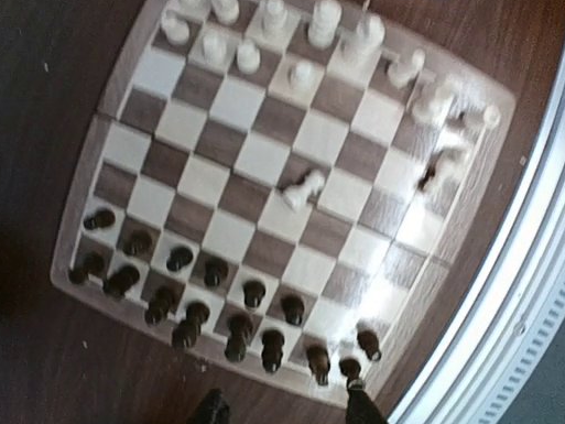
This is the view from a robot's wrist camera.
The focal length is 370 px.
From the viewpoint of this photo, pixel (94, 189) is 250 mm away.
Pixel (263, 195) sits 251 mm from the camera.
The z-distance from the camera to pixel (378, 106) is 242 mm.
